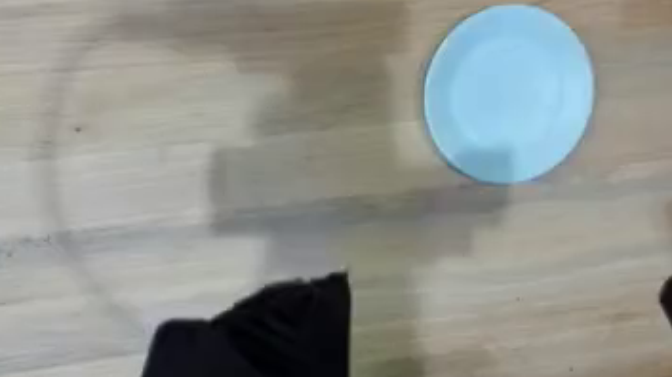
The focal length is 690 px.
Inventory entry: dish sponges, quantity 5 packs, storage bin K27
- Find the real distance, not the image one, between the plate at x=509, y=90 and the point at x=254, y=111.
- About 16.8 cm
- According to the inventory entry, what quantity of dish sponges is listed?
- The entry lists 5 packs of dish sponges.
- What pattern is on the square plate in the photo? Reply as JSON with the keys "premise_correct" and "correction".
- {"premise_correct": false, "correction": "The plate is round, not square, and it looks plain with no visible pattern."}
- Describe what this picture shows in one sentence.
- A round, light blue plate sits on a pale wood-grain surface crossed by soft shadows, with a dark gripper part reaching in from the bottom edge.
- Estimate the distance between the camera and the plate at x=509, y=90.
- About 46.2 cm
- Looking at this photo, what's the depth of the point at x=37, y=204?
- About 44.6 cm
